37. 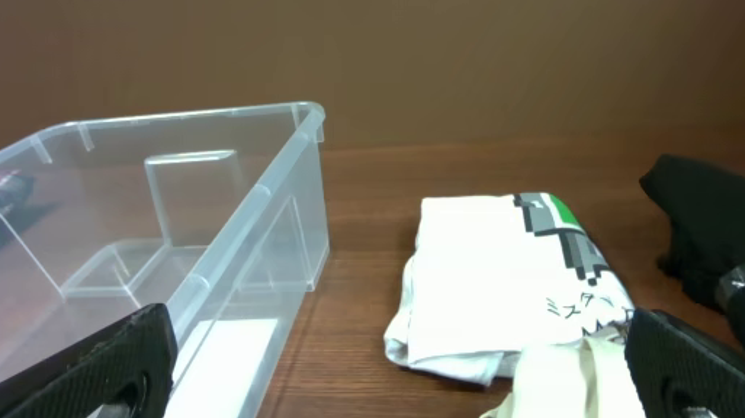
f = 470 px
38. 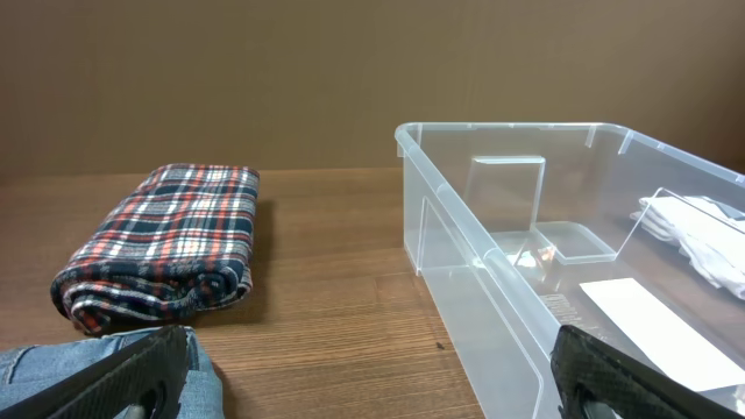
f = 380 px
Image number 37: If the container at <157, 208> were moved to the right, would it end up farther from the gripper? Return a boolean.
False

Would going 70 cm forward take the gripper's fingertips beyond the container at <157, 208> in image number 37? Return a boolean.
True

